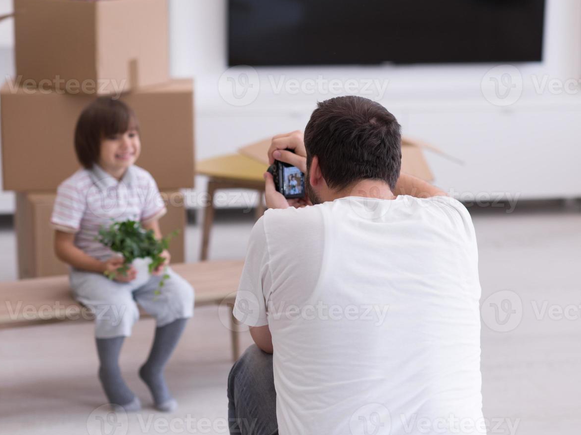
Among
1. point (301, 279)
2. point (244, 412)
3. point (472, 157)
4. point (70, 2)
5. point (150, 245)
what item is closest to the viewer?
point (301, 279)

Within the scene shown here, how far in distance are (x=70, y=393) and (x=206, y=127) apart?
2.00 meters

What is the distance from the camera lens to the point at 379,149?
1.43m

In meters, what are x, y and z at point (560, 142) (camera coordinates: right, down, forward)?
(1.44, -0.40, 4.61)

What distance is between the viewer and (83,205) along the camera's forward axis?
248cm

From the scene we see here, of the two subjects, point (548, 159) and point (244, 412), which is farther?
point (548, 159)

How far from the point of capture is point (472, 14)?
15.4 ft

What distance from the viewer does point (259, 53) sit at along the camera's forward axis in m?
4.55

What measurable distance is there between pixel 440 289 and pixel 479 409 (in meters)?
0.22

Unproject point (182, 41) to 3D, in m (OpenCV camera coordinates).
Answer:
(-0.57, -0.93, 4.50)

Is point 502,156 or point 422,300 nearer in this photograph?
point 422,300

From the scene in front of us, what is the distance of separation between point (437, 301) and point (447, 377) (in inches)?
4.7

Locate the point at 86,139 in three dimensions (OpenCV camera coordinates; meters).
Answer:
(-0.60, -0.23, 2.50)

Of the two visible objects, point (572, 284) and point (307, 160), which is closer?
point (307, 160)

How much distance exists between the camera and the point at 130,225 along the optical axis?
7.80ft

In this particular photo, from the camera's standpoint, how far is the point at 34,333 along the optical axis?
305 cm

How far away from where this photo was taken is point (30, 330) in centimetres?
308

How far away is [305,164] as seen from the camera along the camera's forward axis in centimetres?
169

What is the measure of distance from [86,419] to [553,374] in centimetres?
145

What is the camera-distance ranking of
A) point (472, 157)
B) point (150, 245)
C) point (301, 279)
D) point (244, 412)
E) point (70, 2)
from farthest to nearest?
1. point (472, 157)
2. point (70, 2)
3. point (150, 245)
4. point (244, 412)
5. point (301, 279)

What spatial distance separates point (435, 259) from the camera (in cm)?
135

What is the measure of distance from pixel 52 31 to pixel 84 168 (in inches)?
24.6

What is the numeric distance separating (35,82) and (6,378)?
103 cm
